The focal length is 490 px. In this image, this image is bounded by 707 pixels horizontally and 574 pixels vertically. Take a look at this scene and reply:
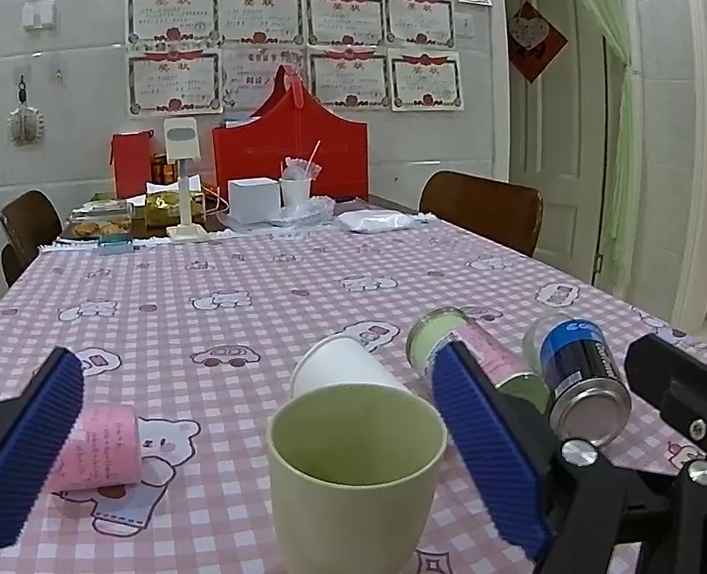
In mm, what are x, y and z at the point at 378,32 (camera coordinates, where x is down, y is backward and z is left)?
(-790, -1413, -105)

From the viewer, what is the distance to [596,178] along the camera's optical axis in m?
2.203

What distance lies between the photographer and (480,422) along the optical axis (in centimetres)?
9.4

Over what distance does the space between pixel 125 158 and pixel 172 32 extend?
16.07 inches

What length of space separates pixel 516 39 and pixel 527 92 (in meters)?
0.281

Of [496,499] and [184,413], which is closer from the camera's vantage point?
[496,499]

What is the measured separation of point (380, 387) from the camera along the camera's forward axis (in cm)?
24.2

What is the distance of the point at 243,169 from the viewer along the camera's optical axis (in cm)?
121.7

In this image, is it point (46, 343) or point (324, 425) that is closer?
point (324, 425)

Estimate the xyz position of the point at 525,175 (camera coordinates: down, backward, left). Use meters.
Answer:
(-0.554, -2.476, -0.932)

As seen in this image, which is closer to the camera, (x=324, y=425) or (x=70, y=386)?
(x=70, y=386)

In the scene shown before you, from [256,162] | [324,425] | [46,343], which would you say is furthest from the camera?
[256,162]

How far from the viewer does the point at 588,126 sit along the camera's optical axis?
215.3 cm

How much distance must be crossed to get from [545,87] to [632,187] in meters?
0.667

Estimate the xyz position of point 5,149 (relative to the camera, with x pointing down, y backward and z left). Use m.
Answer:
(-0.372, -1.108, 0.980)

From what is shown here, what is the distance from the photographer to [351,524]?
186mm

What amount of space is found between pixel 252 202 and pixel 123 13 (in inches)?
28.05

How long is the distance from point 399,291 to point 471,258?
191 millimetres

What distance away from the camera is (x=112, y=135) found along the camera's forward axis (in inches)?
48.07

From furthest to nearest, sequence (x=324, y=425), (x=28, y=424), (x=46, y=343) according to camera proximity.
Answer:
(x=46, y=343) → (x=324, y=425) → (x=28, y=424)

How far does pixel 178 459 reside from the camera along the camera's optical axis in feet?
1.071

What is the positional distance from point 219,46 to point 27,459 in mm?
1414

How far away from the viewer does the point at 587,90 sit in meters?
2.092
